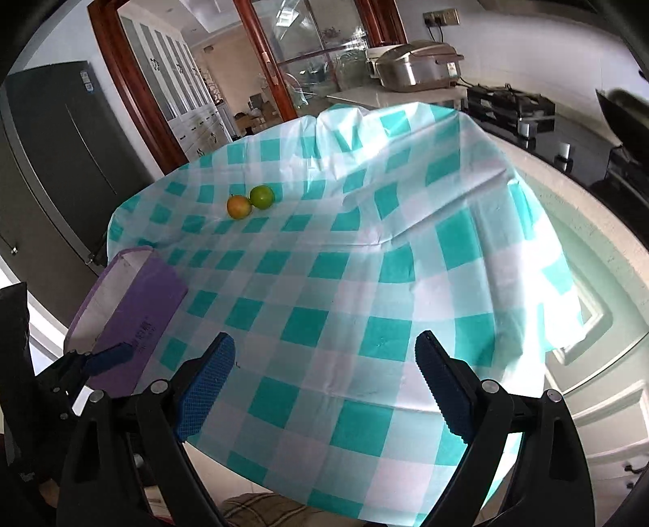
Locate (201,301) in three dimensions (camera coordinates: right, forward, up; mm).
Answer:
(-239, 437, -63)

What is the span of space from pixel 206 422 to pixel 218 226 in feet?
1.630

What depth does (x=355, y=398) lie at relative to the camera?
251 millimetres

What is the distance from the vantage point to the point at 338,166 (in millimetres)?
539

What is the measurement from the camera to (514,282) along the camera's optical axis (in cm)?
17.8

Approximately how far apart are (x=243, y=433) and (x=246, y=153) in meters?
0.618

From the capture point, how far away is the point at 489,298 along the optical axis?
20.9 cm

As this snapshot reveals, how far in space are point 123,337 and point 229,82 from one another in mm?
5650

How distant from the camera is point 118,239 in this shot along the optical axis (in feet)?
1.672

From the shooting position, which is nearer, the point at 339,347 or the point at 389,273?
the point at 339,347

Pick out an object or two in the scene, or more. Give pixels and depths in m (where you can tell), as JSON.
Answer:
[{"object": "steel cooker", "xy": [414, 67], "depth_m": 0.667}, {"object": "dark fridge", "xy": [53, 170]}]

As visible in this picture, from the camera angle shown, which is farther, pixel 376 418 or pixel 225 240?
pixel 225 240

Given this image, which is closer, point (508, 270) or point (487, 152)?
point (508, 270)

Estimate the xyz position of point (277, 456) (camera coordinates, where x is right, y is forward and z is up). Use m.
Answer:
(-0.055, 0.222, -0.213)

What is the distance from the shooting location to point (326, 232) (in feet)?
1.524

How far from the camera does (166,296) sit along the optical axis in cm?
41.8

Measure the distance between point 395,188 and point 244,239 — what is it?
13.54 inches

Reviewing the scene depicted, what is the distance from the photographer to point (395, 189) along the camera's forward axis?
0.359m
